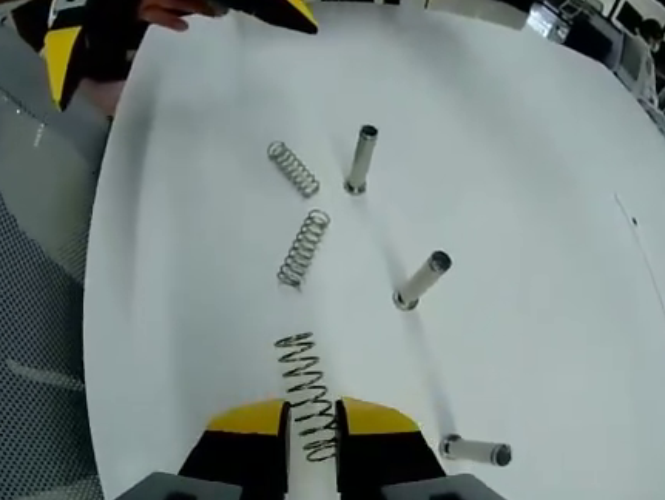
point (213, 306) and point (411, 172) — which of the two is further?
point (411, 172)

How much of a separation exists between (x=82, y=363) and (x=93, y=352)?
0.037m

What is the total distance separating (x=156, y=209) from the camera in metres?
0.217

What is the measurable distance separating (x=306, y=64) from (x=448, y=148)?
181 millimetres

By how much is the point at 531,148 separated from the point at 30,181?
0.475 metres

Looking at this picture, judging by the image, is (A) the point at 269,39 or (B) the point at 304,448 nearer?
(B) the point at 304,448

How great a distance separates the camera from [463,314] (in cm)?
20.7

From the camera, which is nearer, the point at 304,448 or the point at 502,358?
the point at 304,448

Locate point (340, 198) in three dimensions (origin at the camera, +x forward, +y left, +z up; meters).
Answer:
(0.238, -0.006, 0.038)

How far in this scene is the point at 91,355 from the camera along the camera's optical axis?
0.530 ft

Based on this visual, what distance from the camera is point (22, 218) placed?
15.3cm

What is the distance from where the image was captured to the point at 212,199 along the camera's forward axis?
8.89 inches

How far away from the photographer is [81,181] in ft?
0.717

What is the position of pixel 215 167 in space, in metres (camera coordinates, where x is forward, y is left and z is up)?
(0.240, 0.091, 0.066)

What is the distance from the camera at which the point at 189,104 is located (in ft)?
0.902

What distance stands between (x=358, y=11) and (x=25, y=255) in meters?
0.538

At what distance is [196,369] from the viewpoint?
0.560ft

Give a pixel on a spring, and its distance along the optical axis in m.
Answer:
(301, 377), 0.177 m
